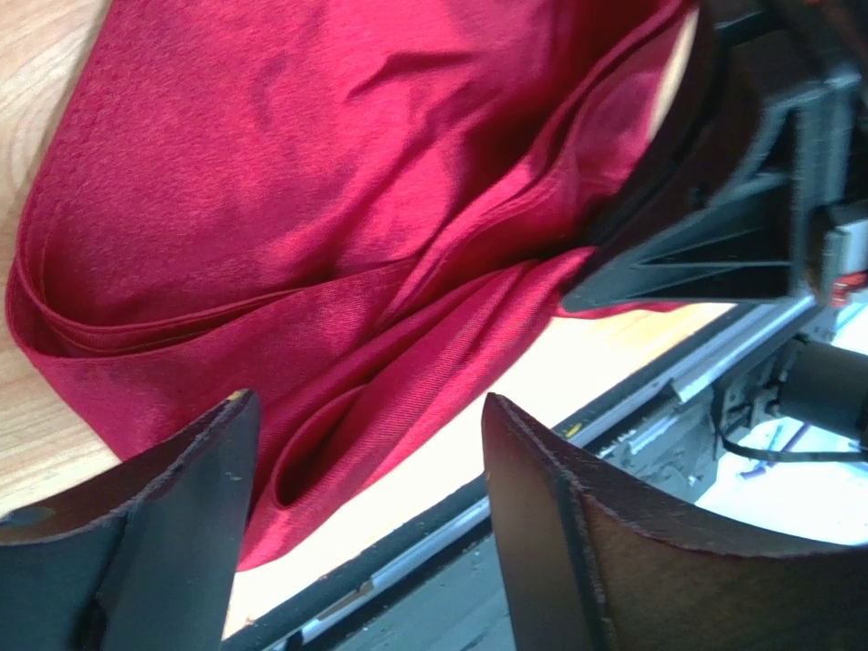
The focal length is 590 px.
the napkin at (330, 231) depth estimate: 0.183 metres
end effector lateral offset to the napkin at (330, 231): 0.013 metres to the left
